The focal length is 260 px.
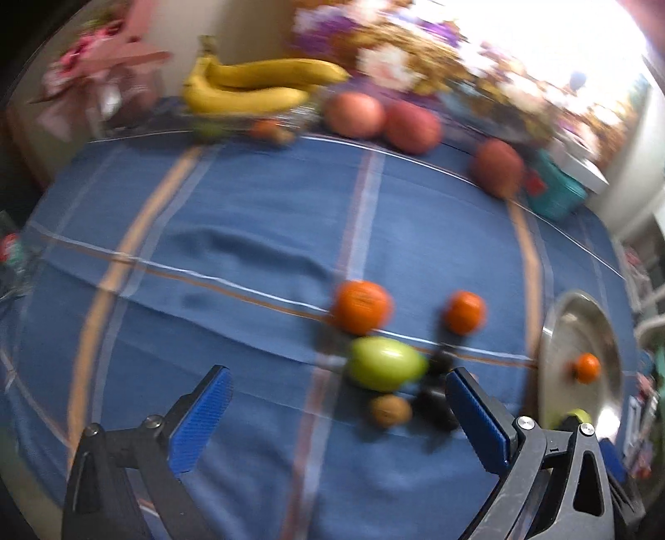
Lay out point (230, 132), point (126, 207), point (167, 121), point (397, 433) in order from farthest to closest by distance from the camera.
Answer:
1. point (167, 121)
2. point (230, 132)
3. point (126, 207)
4. point (397, 433)

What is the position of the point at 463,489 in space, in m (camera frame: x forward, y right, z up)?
(0.146, 0.107, -0.167)

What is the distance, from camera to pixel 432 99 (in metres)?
0.273

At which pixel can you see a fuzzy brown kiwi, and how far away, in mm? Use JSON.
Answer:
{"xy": [390, 411], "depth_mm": 155}

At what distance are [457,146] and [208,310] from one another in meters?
0.407

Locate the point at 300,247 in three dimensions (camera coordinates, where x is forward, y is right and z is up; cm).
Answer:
(21.6, -3.1, 3.8)

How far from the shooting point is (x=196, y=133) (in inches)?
10.14

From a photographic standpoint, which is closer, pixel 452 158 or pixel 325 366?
pixel 325 366

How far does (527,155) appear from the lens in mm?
290

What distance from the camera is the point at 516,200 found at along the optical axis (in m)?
0.293

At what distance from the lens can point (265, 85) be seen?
23.2cm

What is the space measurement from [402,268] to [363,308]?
0.236ft

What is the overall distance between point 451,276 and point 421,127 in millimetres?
194

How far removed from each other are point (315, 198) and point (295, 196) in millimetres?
21

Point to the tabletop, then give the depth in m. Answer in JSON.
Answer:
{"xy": [249, 207], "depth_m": 0.231}

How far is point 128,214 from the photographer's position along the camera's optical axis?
0.708ft

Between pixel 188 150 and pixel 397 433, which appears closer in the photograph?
pixel 397 433

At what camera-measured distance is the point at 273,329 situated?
0.616 ft

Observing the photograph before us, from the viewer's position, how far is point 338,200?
9.62 inches
